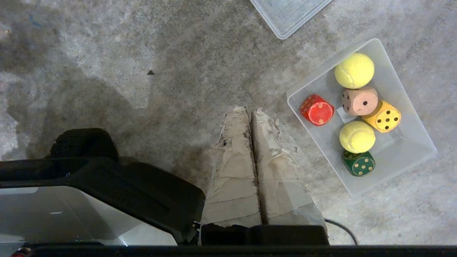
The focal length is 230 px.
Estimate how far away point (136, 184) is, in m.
0.35
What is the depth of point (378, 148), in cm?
51.1
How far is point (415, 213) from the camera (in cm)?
57.6
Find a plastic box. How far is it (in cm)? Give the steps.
Position in the image: (403, 150)
Endpoints: (327, 60), (390, 179)
Size in pixels = sqrt((390 - 327)^2 + (179 - 60)^2) = 135 px
True size ≈ 26.6 cm
Distance = focal length * true size / size in pixels = 230 * 26.6 / 135 = 45.3 cm
